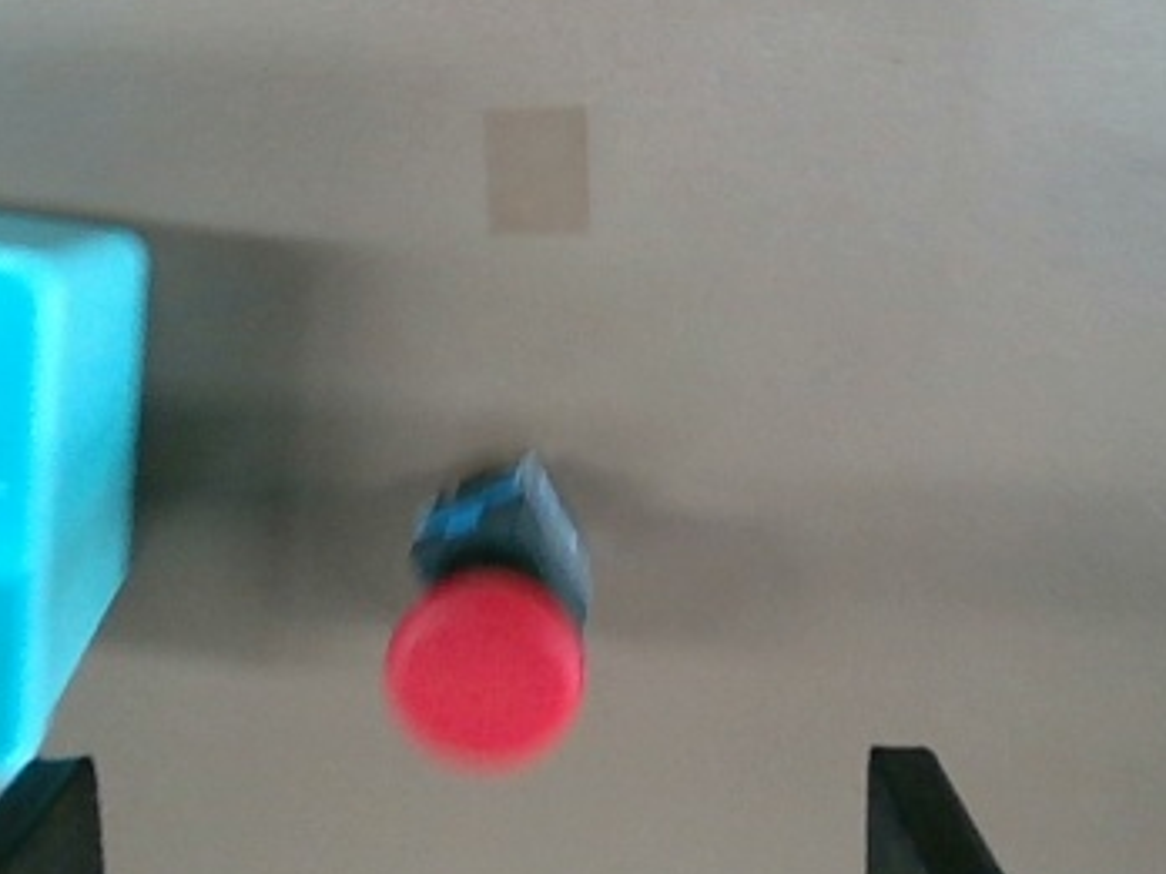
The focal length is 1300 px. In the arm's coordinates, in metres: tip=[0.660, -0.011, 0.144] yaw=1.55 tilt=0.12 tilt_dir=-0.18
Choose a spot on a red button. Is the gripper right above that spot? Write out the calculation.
Red button: pixel (484, 664)
Spot straight below the gripper: (543, 418)
Error right in the image ≈ -0.008 m
Error up in the image ≈ -0.025 m
Image right, in the arm's axes = (cos(yaw), sin(yaw)) = (cos(1.55), sin(1.55)) = (0.021, 1.000)
Image up, in the arm's axes = (-sin(yaw), cos(yaw)) = (-1.000, 0.021)
Move = error right × image right + error up × image up = -0.008 × (0.021, 1.000) + (-0.025) × (-1.000, 0.021) = (0.025, -0.009) m
New position = tip + move = (0.660, -0.011) + (0.025, -0.009) = (0.685, -0.020) m
Distance to move = √(0.025² + (-0.009)²) = 0.027 m
Lined up (within 0.02 m)? 0.027 ≥ 0.02, so no
